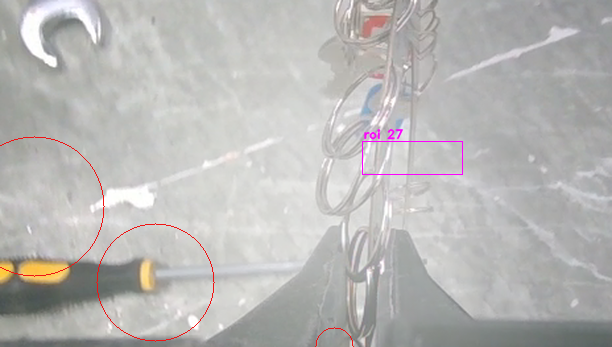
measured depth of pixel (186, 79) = 37 centimeters
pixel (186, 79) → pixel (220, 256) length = 11 centimeters
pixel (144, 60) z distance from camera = 38 centimeters
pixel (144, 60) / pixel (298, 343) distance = 33 centimeters
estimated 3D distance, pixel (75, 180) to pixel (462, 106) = 24 centimeters
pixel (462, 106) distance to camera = 36 centimeters
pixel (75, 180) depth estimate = 36 centimeters
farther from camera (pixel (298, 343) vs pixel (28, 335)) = pixel (28, 335)
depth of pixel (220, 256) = 35 centimeters
